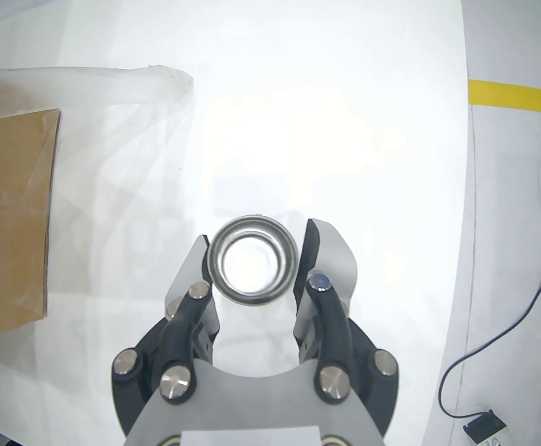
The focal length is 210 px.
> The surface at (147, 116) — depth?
7.9 inches.
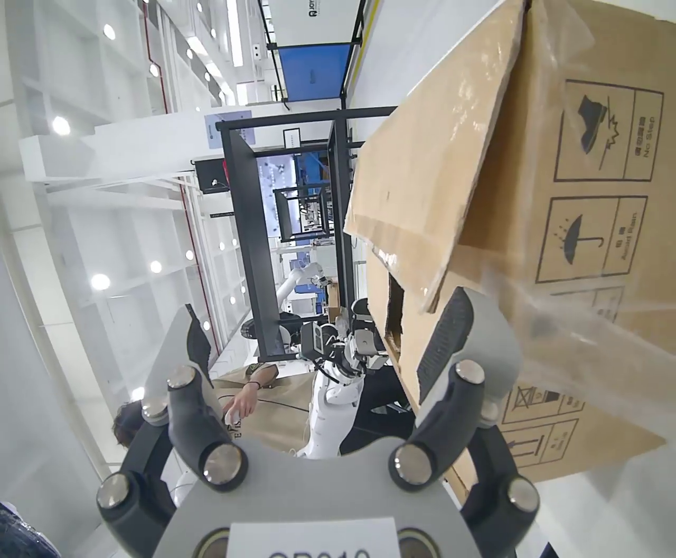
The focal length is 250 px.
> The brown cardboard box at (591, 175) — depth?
3.7 inches.
